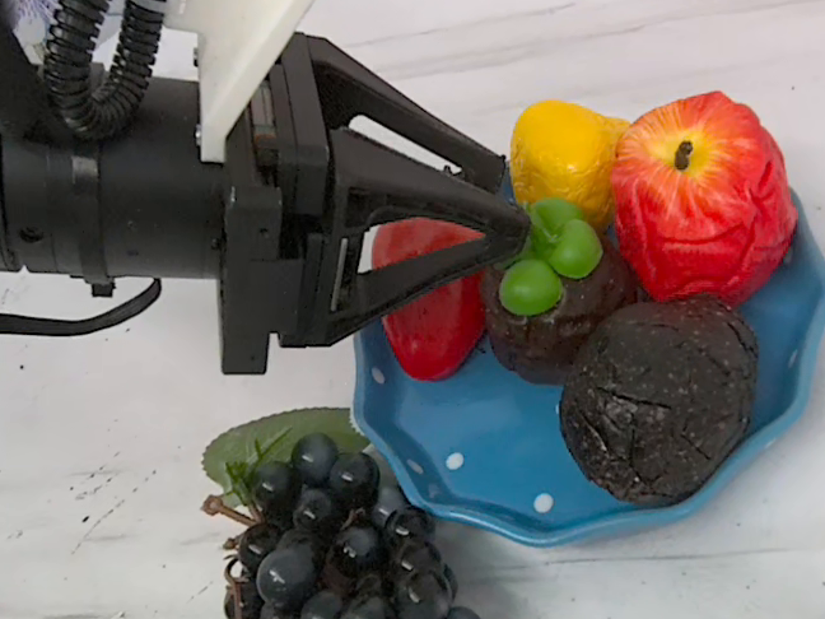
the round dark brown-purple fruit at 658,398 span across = 2.2 inches
